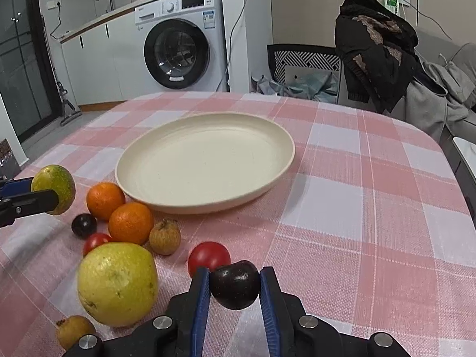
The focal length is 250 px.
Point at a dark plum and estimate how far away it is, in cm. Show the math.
Pixel: (235, 284)
Endpoints: (229, 264), (242, 309)
Size in pixels = sqrt((242 - 229)^2 + (309 - 264)^2) = 47 px
Actual size ≈ 2.2 cm
Depth = focal length * actual size / size in pixels = 250 * 2.2 / 47 = 11.7 cm
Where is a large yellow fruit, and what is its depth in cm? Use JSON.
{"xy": [117, 289], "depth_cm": 11.4}
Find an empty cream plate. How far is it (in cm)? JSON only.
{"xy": [157, 161], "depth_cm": 29.4}
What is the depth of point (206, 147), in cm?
30.4
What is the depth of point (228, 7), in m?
1.001
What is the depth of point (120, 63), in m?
1.491
